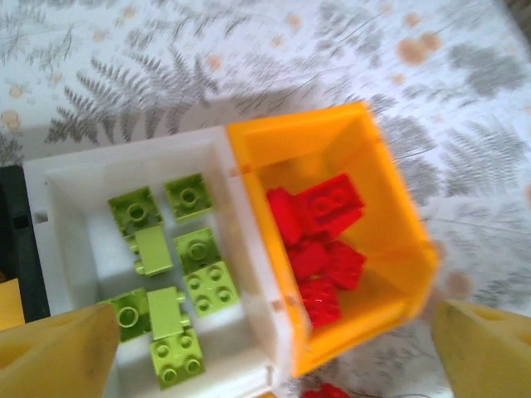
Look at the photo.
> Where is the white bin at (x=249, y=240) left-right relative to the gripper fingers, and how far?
Something like 14 mm to the left.
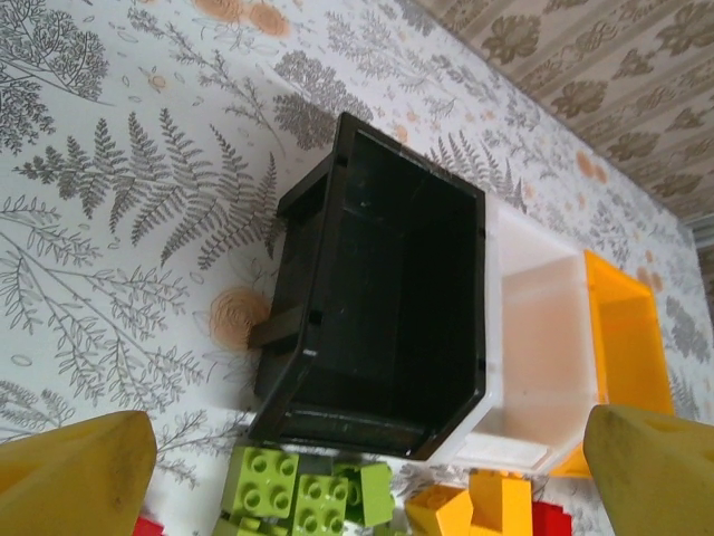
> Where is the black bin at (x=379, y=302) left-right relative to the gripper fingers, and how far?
Something like 11 mm to the right.
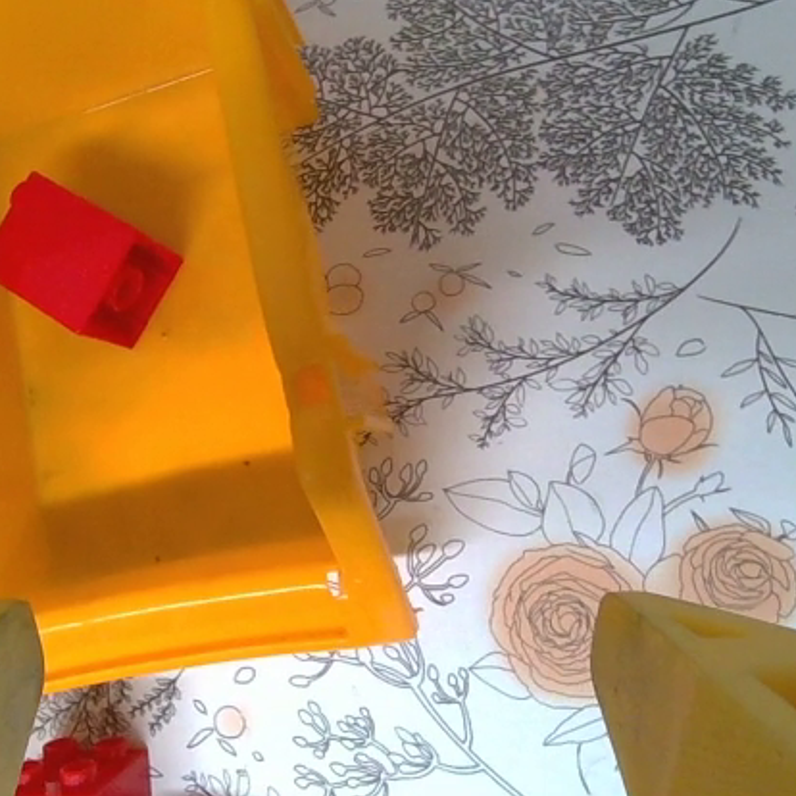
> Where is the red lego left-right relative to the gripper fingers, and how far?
Something like 61 mm to the left.
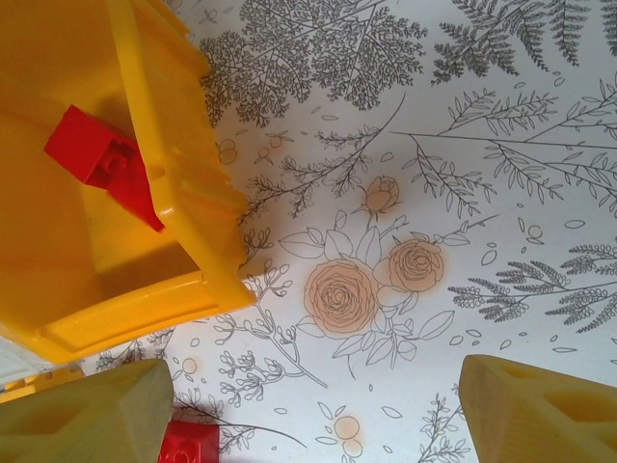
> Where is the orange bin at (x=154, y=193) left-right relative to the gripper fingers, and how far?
Something like 59 mm to the left.
